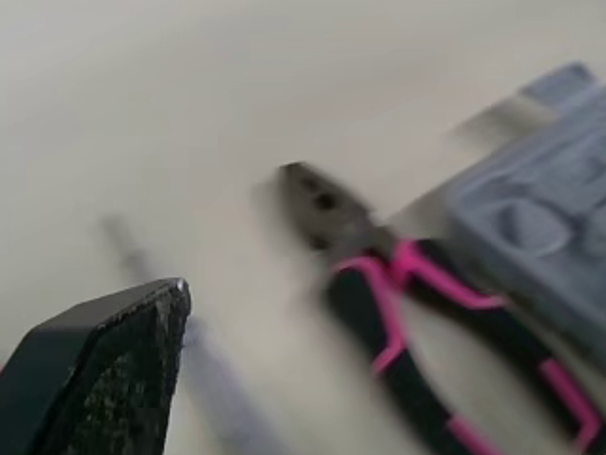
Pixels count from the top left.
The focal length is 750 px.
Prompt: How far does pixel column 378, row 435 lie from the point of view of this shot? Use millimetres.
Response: Its depth is about 216 millimetres.

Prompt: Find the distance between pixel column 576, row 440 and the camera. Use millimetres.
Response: Looks like 214 millimetres.

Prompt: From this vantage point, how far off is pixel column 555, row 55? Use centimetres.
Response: Roughly 38.2 centimetres from the viewpoint.

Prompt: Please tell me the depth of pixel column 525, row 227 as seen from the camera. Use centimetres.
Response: Around 26.6 centimetres.

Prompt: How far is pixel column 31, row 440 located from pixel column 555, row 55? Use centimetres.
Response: Somewhere around 37.2 centimetres.

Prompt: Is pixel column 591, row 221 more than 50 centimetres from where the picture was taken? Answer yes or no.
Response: no

